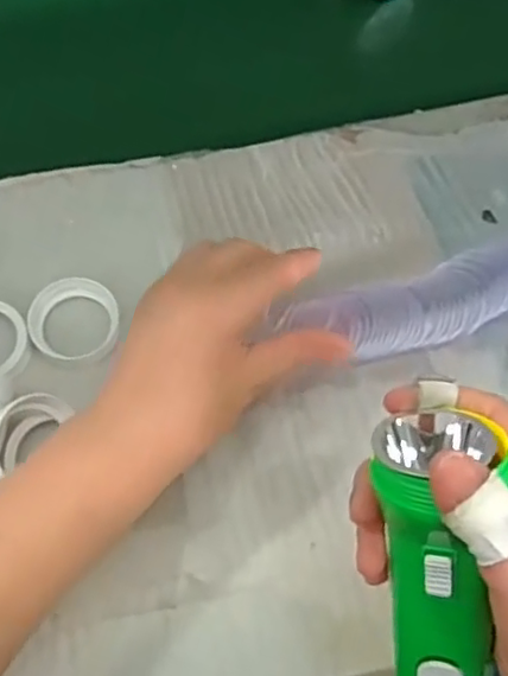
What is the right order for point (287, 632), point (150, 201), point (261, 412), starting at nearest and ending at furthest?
point (287, 632) < point (261, 412) < point (150, 201)

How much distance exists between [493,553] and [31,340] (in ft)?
0.954

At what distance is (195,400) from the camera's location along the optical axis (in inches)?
12.85

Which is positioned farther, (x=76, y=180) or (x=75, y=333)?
(x=76, y=180)

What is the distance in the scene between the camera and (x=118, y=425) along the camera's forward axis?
31.6 cm

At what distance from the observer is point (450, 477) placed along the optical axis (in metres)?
0.243

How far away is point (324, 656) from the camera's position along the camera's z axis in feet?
1.188

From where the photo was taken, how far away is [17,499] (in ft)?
0.997

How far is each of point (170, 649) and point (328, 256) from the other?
0.249m

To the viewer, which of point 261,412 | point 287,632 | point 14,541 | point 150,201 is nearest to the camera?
point 14,541

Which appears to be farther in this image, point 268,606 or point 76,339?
point 76,339

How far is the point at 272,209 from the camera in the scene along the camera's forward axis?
47.6cm

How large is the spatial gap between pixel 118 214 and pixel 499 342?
253 millimetres

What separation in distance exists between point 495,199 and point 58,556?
0.359 meters

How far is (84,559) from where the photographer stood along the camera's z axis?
0.318 meters

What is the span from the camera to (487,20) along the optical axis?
69.7 centimetres

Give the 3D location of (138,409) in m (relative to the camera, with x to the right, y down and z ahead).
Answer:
(-0.052, 0.032, 0.318)

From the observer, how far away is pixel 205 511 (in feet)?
1.276

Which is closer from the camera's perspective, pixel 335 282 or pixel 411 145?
pixel 335 282

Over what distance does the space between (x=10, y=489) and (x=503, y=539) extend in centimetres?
20.0

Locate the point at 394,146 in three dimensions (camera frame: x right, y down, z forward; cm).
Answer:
(9.6, -13.2, 50.4)

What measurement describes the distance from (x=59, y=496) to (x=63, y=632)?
0.096 meters

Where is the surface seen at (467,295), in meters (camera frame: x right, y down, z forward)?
(0.128, -0.025, 0.443)
